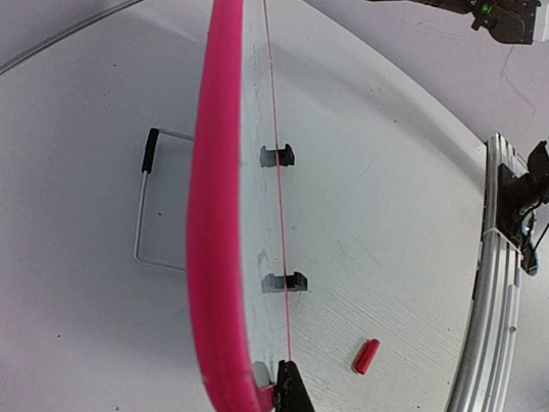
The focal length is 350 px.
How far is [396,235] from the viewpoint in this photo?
44.6 cm

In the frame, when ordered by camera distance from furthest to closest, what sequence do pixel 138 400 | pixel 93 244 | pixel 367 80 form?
pixel 367 80, pixel 93 244, pixel 138 400

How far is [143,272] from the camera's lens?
0.997ft

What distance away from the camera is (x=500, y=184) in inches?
23.54

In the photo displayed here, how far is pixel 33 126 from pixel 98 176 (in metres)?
0.108

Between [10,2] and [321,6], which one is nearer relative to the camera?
[10,2]

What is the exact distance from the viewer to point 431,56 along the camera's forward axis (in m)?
0.660

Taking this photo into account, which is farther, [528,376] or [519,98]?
[519,98]

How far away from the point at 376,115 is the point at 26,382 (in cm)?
59.8

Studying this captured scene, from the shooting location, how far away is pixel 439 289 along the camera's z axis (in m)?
0.433

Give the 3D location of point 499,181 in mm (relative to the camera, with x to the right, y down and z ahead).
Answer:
(456, -48, 601)

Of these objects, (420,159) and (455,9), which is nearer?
(455,9)

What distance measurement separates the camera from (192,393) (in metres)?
0.270

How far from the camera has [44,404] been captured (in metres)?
0.214

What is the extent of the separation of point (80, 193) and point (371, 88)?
20.32 inches

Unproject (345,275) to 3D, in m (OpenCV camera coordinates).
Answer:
(0.081, 0.080, 0.386)

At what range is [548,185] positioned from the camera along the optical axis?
0.483 meters

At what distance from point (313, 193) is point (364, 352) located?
198mm

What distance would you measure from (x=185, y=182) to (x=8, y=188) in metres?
0.193

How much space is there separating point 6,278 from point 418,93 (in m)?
0.758

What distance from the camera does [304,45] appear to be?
0.585 m

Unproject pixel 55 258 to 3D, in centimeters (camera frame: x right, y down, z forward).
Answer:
(-20.2, 5.0, 27.5)

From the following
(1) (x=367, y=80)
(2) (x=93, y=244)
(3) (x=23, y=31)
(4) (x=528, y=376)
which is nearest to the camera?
(2) (x=93, y=244)
